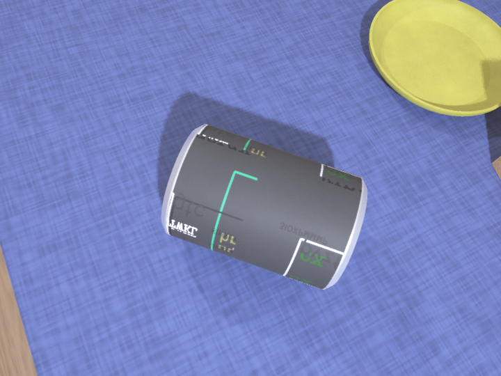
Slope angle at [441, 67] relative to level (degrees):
0
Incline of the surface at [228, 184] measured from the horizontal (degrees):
16
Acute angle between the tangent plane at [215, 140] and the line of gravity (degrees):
68
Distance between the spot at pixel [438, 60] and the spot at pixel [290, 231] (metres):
0.25
